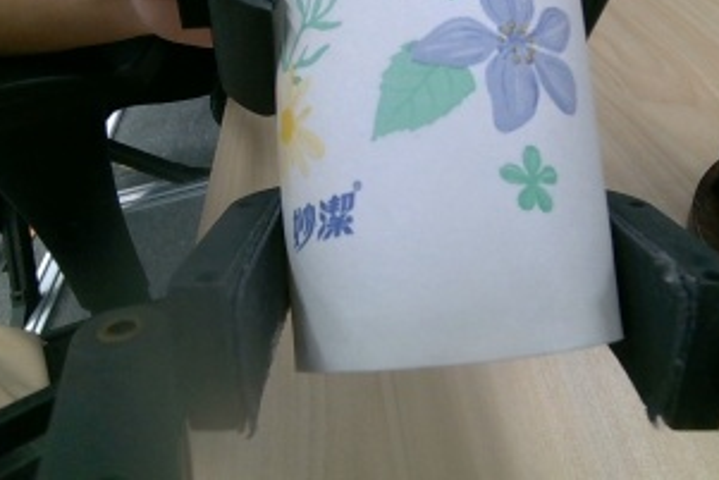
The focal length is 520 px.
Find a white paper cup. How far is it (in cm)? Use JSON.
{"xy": [445, 223], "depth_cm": 6.5}
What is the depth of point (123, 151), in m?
1.271
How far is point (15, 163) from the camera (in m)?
0.354
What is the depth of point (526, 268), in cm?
6.5
